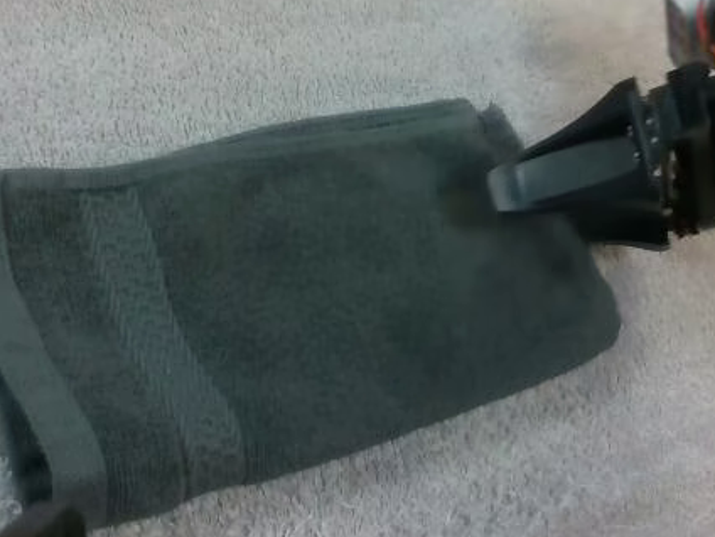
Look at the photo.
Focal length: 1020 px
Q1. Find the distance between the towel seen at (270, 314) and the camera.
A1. 388 mm

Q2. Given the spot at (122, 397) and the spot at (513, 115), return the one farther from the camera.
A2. the spot at (513, 115)

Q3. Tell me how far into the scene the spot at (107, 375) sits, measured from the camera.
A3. 346 mm

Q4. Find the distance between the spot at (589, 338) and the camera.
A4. 462 mm

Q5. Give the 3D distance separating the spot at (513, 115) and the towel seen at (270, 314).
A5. 183 mm

